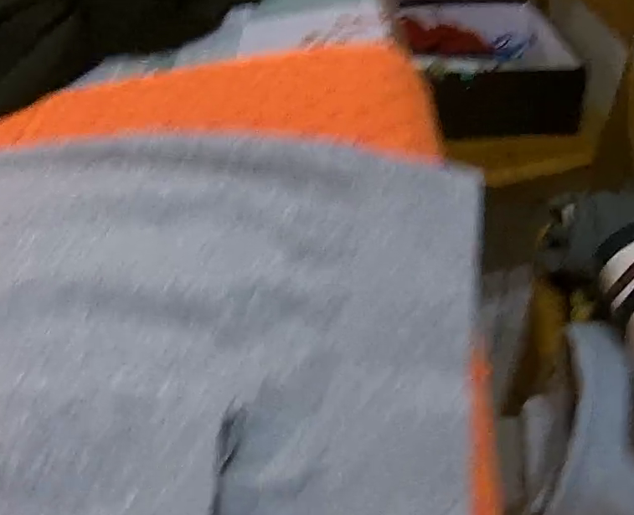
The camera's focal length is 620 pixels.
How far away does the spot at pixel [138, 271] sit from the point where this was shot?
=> 10.8 in
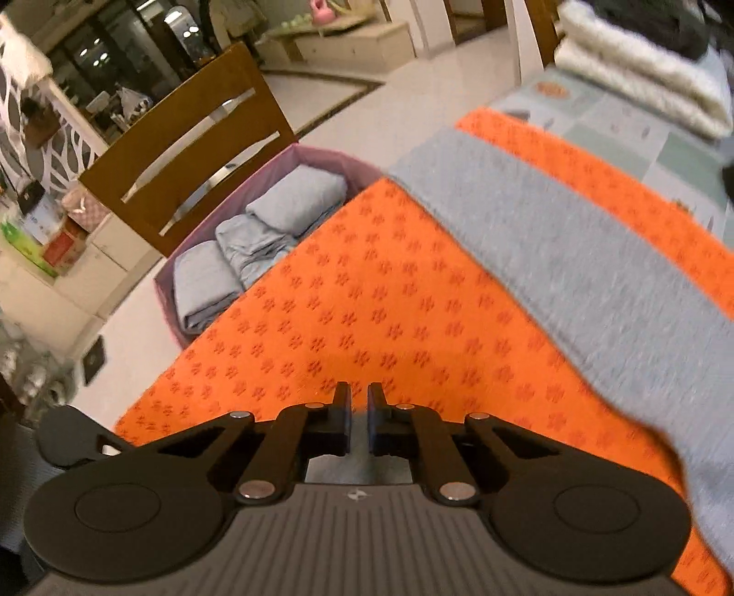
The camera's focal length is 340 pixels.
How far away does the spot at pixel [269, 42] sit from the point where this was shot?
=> 108.4 in
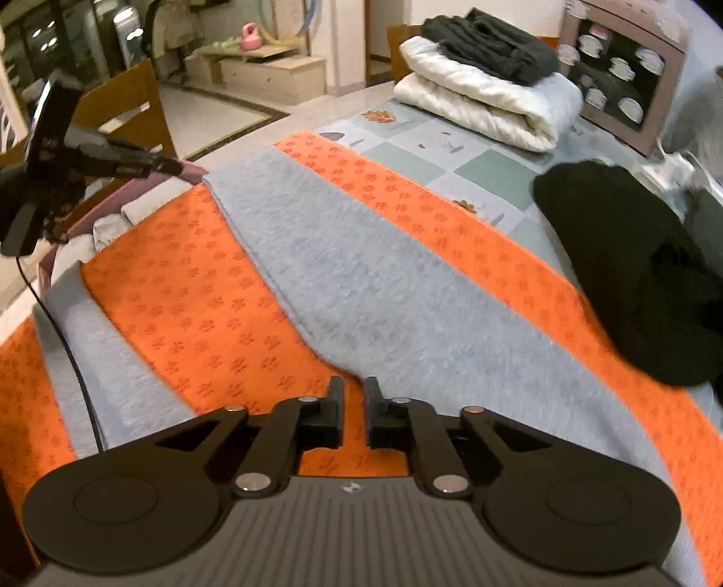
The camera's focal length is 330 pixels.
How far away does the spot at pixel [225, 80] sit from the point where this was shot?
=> 103.8 in
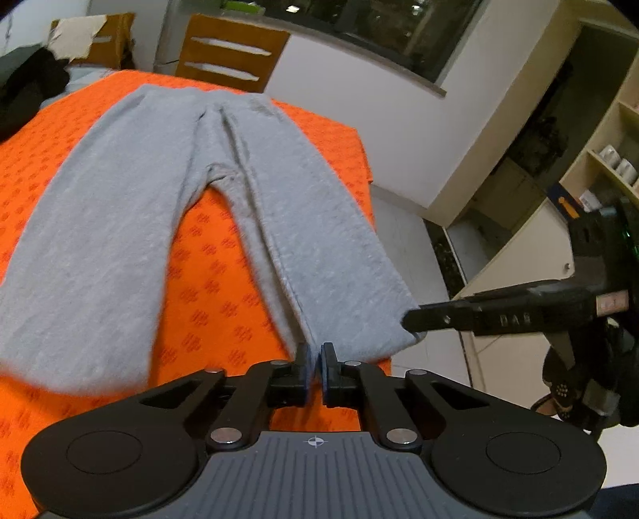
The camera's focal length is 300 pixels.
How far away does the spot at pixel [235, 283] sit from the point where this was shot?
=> 8.1 in
